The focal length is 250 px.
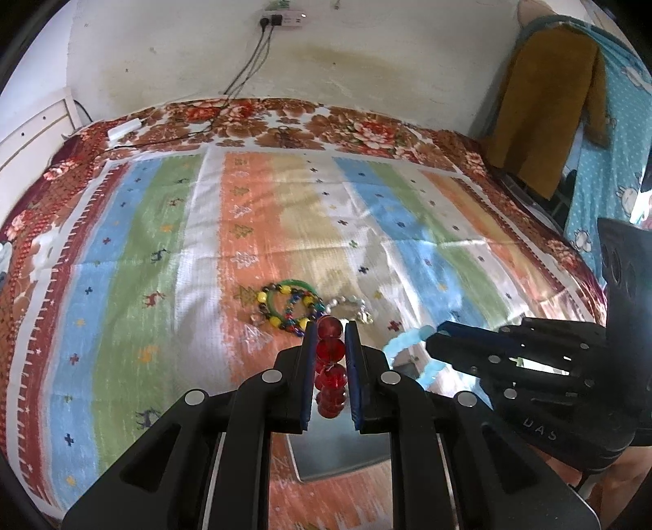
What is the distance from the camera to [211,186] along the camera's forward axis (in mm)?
487

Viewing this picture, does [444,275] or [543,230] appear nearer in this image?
[444,275]

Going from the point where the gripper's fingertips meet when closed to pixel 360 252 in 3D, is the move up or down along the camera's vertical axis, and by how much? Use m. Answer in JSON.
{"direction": "up", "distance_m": 0.064}

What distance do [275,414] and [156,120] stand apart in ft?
3.44

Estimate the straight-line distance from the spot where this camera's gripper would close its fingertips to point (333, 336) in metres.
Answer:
0.01

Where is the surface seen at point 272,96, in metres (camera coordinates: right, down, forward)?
(-0.235, -0.700, 0.822)

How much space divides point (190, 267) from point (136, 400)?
212 mm

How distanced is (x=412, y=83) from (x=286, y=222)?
991 millimetres

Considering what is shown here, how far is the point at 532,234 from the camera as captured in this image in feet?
2.40

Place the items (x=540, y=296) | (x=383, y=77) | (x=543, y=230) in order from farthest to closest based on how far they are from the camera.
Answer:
(x=383, y=77)
(x=543, y=230)
(x=540, y=296)

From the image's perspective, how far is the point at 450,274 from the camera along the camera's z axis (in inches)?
17.99

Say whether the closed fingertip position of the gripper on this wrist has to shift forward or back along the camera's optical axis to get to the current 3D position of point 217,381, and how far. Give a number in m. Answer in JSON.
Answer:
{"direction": "forward", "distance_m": 0.109}

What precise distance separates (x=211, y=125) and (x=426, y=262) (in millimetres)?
806

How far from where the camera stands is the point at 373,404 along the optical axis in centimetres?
6.9

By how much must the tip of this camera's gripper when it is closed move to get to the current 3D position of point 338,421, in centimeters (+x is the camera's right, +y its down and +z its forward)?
(0.9, 13.4, 11.0)

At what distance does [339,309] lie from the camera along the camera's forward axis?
1.153 ft

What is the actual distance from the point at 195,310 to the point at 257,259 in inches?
5.12

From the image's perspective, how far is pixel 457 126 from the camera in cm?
108.3

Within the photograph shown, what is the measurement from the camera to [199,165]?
53.4cm

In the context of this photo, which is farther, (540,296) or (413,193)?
(413,193)

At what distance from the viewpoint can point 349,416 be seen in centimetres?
24.7

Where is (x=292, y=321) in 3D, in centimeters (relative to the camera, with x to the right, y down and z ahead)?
(-4.9, 6.7, 31.9)

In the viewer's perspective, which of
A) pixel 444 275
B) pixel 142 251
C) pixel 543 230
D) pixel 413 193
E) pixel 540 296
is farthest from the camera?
pixel 543 230

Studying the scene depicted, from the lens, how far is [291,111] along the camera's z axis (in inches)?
32.35

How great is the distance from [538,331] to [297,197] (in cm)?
49.0

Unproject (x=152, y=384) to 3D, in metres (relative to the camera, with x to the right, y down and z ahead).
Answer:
(-0.203, 0.131, 0.209)

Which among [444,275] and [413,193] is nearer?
[444,275]
